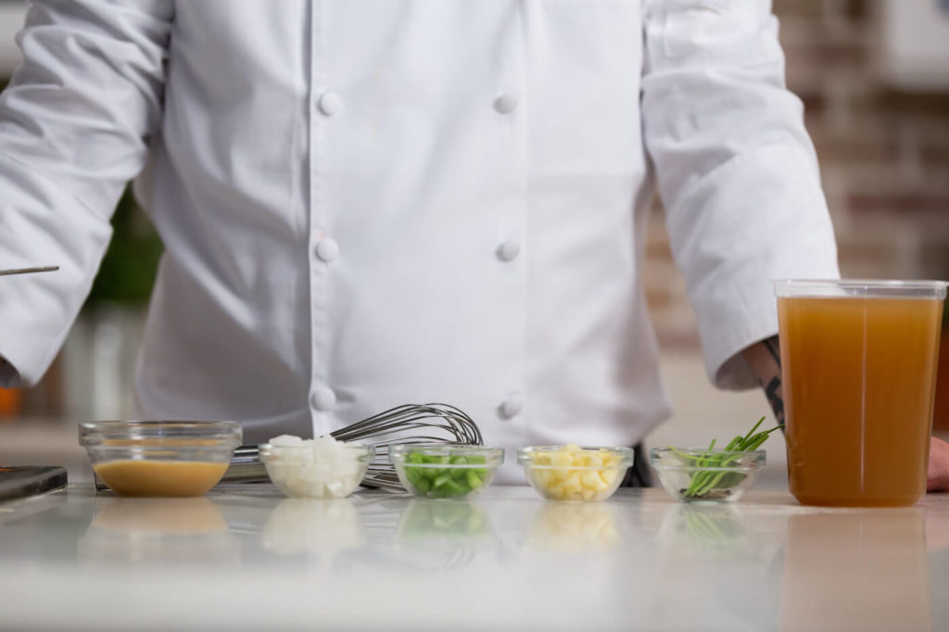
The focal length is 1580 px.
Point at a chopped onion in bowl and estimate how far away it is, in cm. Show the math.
Position in the image: (315, 465)
Opposite edges: (264, 462), (365, 469)
Size in pixels = sqrt((365 - 264)**2 + (469 - 462)**2) = 101 px
True size ~ 6.6 cm
Depth = focal length * true size / size in pixels = 1580 * 6.6 / 101 = 103.2 cm
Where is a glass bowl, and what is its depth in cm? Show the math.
Position in the image: (160, 456)
Opposite edges: (86, 451), (233, 453)
Size in pixels = sqrt((233 - 86)**2 + (453 - 451)**2) = 147 px
True size ~ 9.5 cm
Depth = focal length * true size / size in pixels = 1580 * 9.5 / 147 = 102.1 cm
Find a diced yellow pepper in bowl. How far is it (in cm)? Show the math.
Position in the image: (575, 471)
Opposite edges: (524, 470), (626, 471)
Size in pixels = sqrt((626 - 524)**2 + (471 - 470)**2) = 102 px
True size ~ 6.6 cm
Depth = focal length * true size / size in pixels = 1580 * 6.6 / 102 = 102.2 cm
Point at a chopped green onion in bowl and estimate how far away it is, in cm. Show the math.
Position in the image: (712, 468)
Opposite edges: (660, 479), (764, 456)
Size in pixels = sqrt((764 - 660)**2 + (479 - 456)**2) = 107 px
True size ~ 7.0 cm
Depth = focal length * true size / size in pixels = 1580 * 7.0 / 107 = 103.4 cm
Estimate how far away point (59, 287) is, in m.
1.388
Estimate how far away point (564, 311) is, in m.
1.427
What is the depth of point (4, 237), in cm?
133.7
